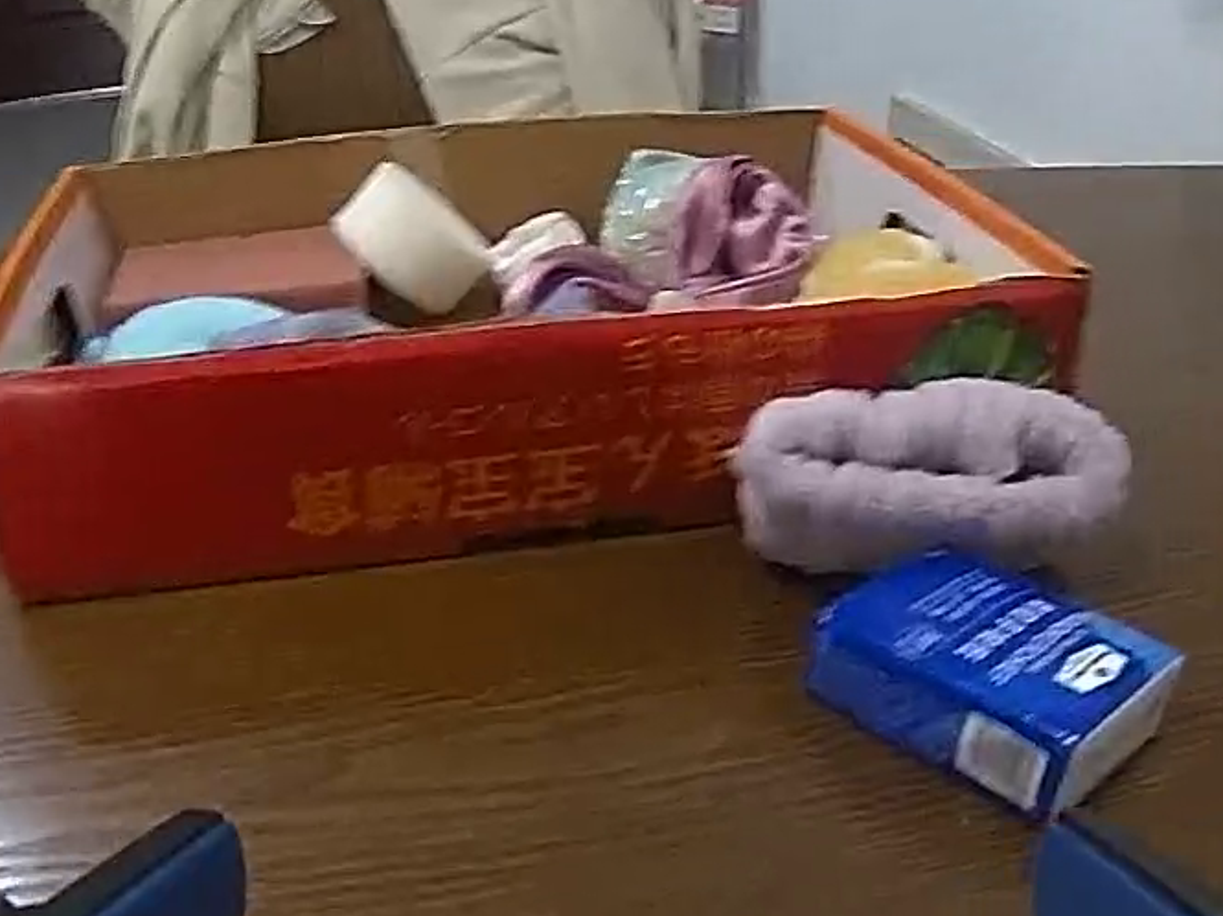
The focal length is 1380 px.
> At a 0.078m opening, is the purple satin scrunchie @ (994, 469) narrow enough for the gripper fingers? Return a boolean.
True
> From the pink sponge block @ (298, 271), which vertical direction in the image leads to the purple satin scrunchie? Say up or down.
down
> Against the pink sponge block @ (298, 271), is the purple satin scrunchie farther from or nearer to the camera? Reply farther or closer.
closer
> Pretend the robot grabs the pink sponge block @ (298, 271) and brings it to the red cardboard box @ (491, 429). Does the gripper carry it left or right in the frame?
right
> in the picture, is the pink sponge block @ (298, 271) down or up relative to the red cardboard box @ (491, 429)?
up
